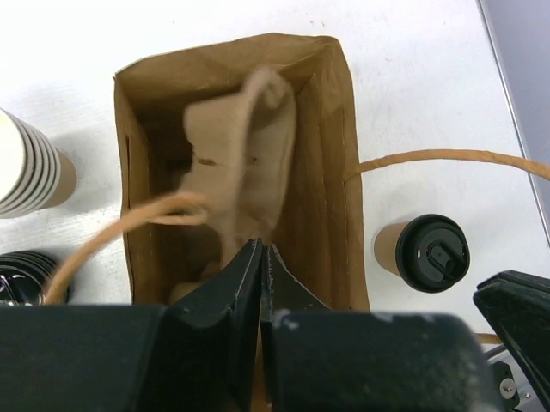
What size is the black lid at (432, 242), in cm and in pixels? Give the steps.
Real size ≈ 8.7 cm
Endpoints: (432, 215), (432, 292)
Apparent size = 292 - 215 = 77 px
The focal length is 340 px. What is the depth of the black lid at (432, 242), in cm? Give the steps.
Distance from the camera = focal length × real size / apparent size = 340 × 8.7 / 77 = 38.4 cm
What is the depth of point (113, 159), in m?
0.396
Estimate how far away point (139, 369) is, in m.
0.034
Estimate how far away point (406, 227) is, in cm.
38.0
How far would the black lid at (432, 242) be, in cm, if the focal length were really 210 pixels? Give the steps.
Distance from the camera = focal length × real size / apparent size = 210 × 8.7 / 77 = 23.7 cm
